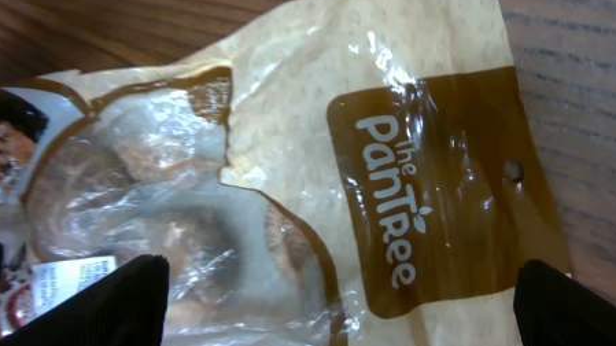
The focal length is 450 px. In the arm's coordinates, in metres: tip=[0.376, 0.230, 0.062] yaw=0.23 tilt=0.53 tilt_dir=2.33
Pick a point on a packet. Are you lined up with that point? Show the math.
Packet: pixel (308, 161)
Going straight down, the gripper lands at: (382, 237)
Gap right in the picture: about -0.023 m
Gap up in the picture: about 0.023 m
Picture right, in the arm's axes = (cos(yaw), sin(yaw)) = (cos(0.23), sin(0.23)) = (0.974, 0.228)
Picture up, in the arm's axes = (-sin(yaw), cos(yaw)) = (-0.228, 0.974)
Move = gap right * picture right + gap up * picture up = -0.023 * (0.974, 0.228) + 0.023 * (-0.228, 0.974) = (-0.028, 0.017) m
Goal = tip + move = (0.376, 0.230) + (-0.028, 0.017) = (0.348, 0.247) m
Length of the move = sqrt((-0.028)^2 + 0.017^2) = 0.033 m
Lined up (within 0.02 m)? 0.033 >= 0.02, so no
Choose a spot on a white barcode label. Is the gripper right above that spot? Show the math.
White barcode label: pixel (63, 278)
Going straight down, the gripper lands at: (382, 237)
Gap right in the picture: about -0.132 m
Gap up in the picture: about -0.027 m
Picture right, in the arm's axes = (cos(yaw), sin(yaw)) = (cos(0.23), sin(0.23)) = (0.974, 0.228)
Picture up, in the arm's axes = (-sin(yaw), cos(yaw)) = (-0.228, 0.974)
Move = gap right * picture right + gap up * picture up = -0.132 * (0.974, 0.228) + (-0.027) * (-0.228, 0.974) = (-0.122, -0.056) m
Goal = tip + move = (0.376, 0.230) + (-0.122, -0.056) = (0.254, 0.174) m
Length of the move = sqrt((-0.122)^2 + (-0.056)^2) = 0.134 m
Lined up (within 0.02 m)? 0.134 >= 0.02, so no
